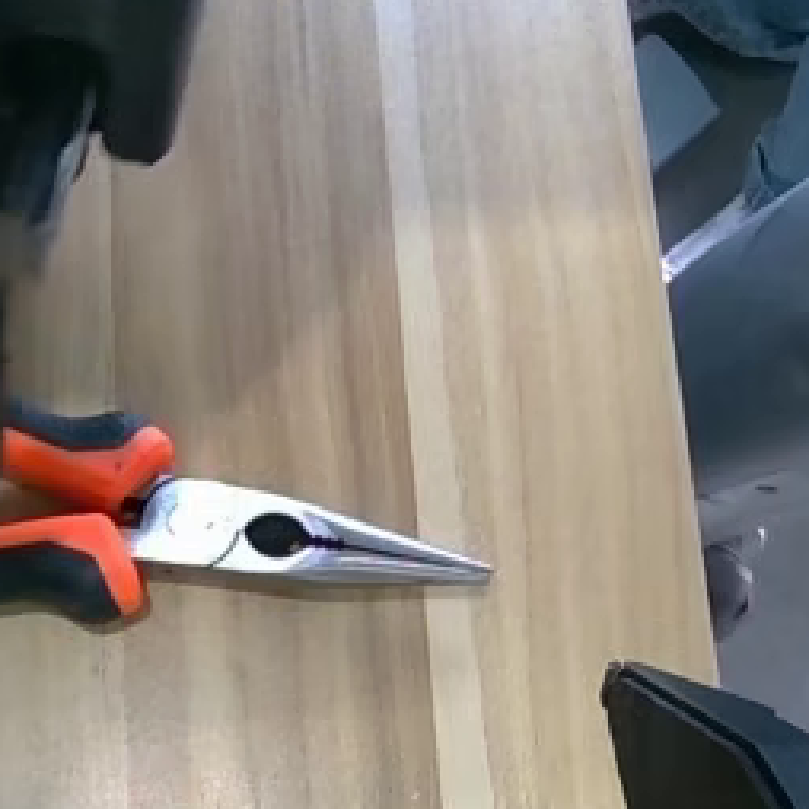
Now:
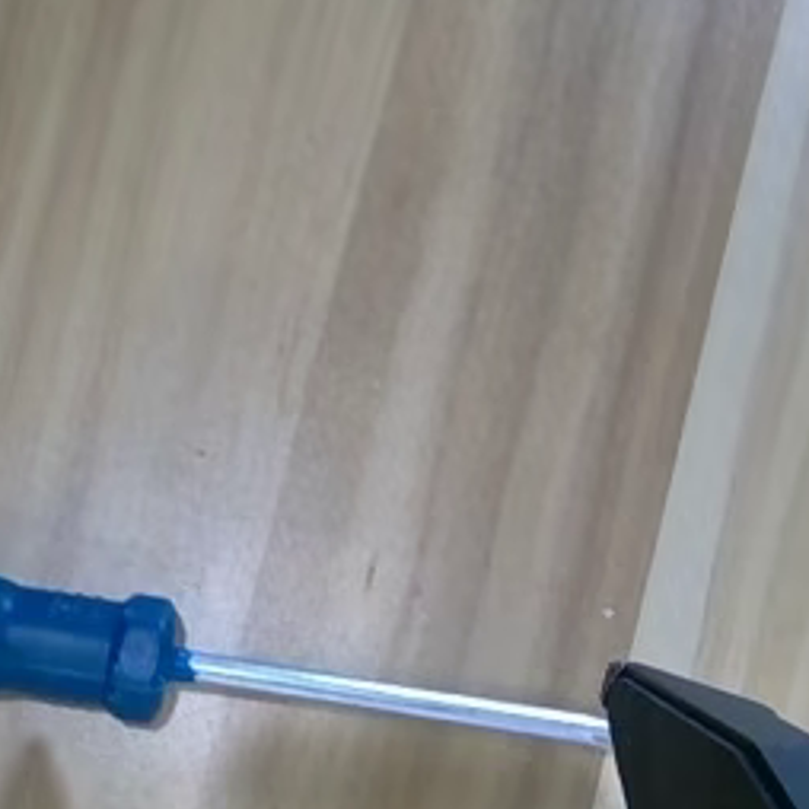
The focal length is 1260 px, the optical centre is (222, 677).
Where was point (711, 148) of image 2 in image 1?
[381, 416]
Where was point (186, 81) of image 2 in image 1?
out of view
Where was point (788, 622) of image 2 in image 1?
[556, 761]
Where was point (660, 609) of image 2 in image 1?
[455, 781]
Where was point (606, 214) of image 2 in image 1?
[317, 490]
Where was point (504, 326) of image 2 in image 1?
[265, 597]
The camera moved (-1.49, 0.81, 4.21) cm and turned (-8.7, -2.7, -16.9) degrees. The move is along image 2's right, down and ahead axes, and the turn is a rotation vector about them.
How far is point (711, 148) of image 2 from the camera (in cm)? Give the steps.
In image 1: (381, 416)
Lens distortion: small
Corrected for the turn = (381, 416) rotated by (8.7, 2.7, 16.9) degrees = (551, 279)
Disparity in x = 551 - 711 = -160 px
Pixels from centre = 551 - 222 = 329 px
Depth = (focal length × move right - pixels from centre × move ahead) / disparity = (1260 × (-1.49) - 329 × 4.21) / (-160) = (-1877.4 - 1385.09) / (-160) = -3262.49 / (-160) = 20.4 cm
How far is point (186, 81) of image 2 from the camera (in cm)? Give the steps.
In image 1: out of view, so can't triangulate
Depth ≈ 20.2 cm
